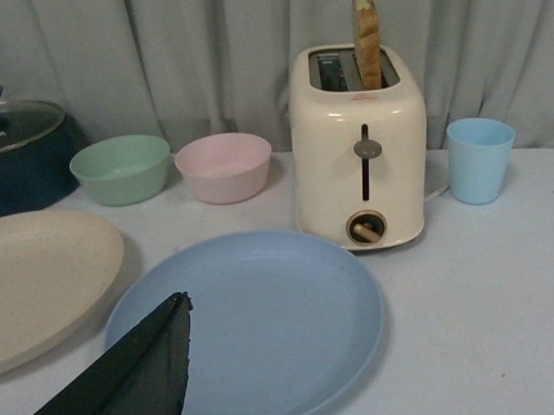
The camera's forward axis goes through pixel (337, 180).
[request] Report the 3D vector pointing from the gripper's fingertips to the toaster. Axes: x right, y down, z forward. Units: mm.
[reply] (10, -59, 354)
